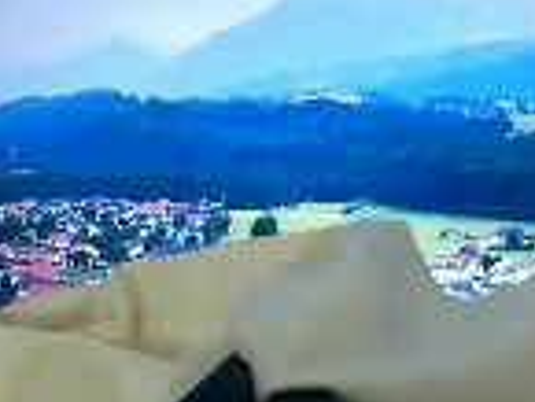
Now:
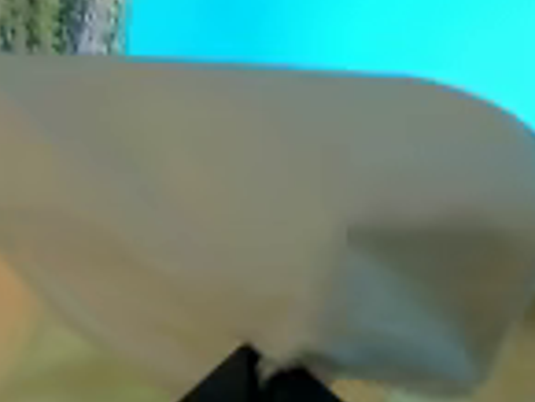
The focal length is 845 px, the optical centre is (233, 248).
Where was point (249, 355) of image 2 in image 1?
on the gripper
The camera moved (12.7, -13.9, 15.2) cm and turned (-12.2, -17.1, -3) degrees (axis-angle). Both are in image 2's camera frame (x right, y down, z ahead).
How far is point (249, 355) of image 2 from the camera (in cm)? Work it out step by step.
Same point in image 1: it moves with the camera, so can't triangulate
Depth: about 15.8 cm
